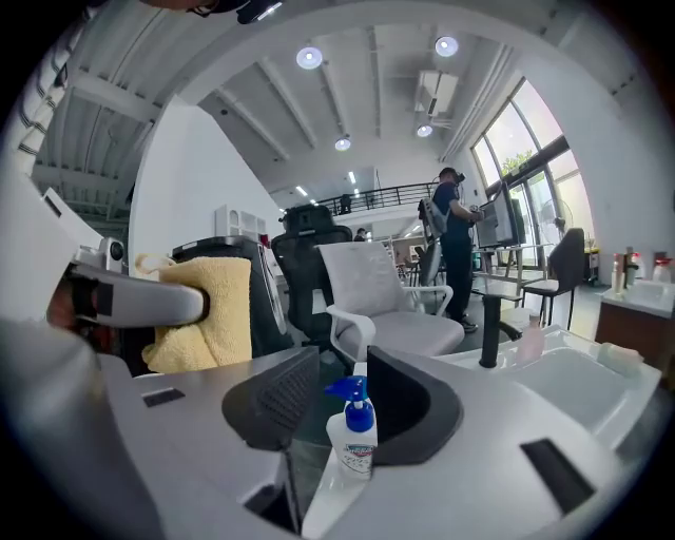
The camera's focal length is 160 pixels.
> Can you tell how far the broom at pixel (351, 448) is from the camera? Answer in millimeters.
I don't see the broom anywhere in the frame.
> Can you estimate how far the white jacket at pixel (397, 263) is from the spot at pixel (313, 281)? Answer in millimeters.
This photo doesn't show any white jacket.
> How far back from the lens is the black chair at pixel (311, 253)? Answer in millimeters.
934 mm
> Locate the white chair and estimate the distance from the camera (millimeters).
(369, 291), 842 mm
